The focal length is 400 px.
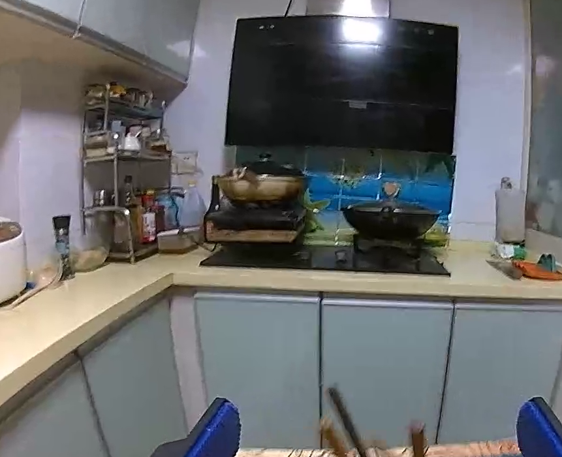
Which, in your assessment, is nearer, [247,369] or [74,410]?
[74,410]

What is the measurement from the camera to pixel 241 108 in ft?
4.877

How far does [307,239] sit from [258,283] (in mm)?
488

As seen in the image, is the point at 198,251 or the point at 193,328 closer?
the point at 193,328

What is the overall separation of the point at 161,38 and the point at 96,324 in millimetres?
1079

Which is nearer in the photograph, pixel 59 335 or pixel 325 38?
pixel 59 335

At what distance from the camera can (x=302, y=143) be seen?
1.467 meters

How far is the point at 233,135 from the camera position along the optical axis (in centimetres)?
150.7

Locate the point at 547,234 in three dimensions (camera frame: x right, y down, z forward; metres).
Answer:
(0.909, -0.011, 1.177)

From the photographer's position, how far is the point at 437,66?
1.339m

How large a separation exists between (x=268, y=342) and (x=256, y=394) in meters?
0.183

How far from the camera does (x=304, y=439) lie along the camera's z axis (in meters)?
1.129

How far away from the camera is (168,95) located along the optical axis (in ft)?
5.325

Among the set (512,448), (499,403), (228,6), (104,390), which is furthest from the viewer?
(228,6)

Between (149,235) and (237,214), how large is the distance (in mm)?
378

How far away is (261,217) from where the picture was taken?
122.8 cm

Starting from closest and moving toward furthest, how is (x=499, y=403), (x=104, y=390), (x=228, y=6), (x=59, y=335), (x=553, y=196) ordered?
(x=59, y=335) < (x=104, y=390) < (x=499, y=403) < (x=553, y=196) < (x=228, y=6)

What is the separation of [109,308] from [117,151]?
60.8 cm

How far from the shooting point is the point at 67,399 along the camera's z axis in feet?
2.117

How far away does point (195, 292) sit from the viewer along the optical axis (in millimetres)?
1131

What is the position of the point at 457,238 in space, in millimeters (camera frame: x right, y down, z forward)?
(703, 28, 1511)

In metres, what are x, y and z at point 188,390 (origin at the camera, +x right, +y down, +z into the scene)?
(-0.310, 0.492, 1.183)

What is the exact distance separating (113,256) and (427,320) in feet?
3.286
